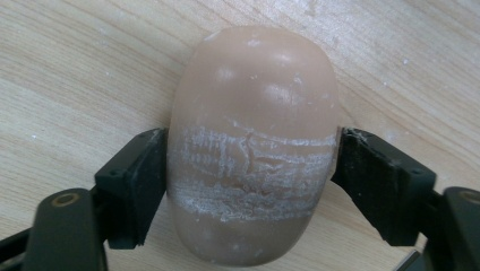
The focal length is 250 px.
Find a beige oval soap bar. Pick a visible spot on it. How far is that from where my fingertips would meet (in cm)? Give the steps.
Where the fingertips would meet: at (259, 149), depth ≈ 11.2 cm
Beige oval soap bar: at (253, 134), depth ≈ 6.9 cm
Ahead = object depth - fingertip depth = 6.9 - 11.2 = -4.3 cm
Right of the fingertips ≈ -0.5 cm
Down from the fingertips ≈ -0.7 cm
Total distance = √(ahead² + right² + down²) = √((-4.3)² + (-0.5)² + (-0.7)²) = 4.4 cm
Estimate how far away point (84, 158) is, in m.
0.103
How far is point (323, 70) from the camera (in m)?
0.073
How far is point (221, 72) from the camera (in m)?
0.067
